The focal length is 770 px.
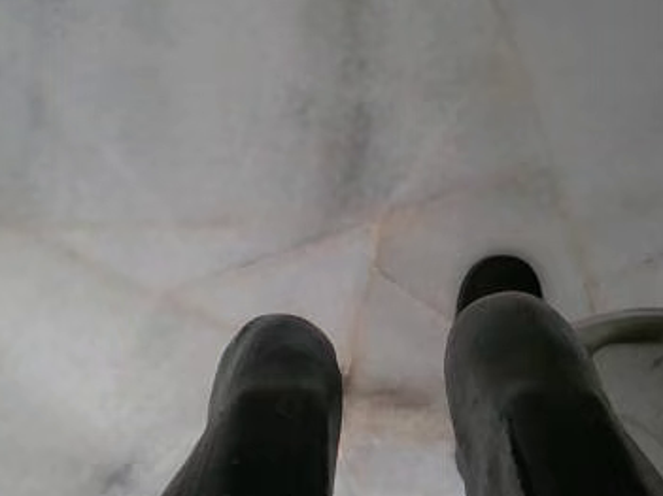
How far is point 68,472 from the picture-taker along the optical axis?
69.0cm

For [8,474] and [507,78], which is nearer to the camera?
[507,78]

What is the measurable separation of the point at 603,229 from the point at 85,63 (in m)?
0.448

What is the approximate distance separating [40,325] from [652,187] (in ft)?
1.732

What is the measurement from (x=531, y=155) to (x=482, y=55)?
87 mm

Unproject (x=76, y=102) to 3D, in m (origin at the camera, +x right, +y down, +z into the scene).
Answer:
(-0.216, -0.123, 0.673)

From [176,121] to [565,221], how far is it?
1.081ft

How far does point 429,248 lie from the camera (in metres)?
0.638

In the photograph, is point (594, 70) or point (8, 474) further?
point (8, 474)

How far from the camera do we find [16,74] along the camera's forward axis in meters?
0.678

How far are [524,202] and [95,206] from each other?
1.183 feet

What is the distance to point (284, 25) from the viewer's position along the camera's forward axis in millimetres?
641

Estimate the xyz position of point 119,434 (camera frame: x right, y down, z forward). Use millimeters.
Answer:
(-188, 166, 682)

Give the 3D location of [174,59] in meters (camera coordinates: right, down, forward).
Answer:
(-0.130, -0.156, 0.658)

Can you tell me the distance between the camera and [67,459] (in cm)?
69.0

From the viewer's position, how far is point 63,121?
2.215 feet

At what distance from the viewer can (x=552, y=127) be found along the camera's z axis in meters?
0.616

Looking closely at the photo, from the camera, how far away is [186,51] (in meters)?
0.656

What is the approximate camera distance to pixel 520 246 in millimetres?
630

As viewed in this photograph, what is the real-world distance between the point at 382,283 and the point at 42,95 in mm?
331

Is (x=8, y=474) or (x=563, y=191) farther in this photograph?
(x=8, y=474)
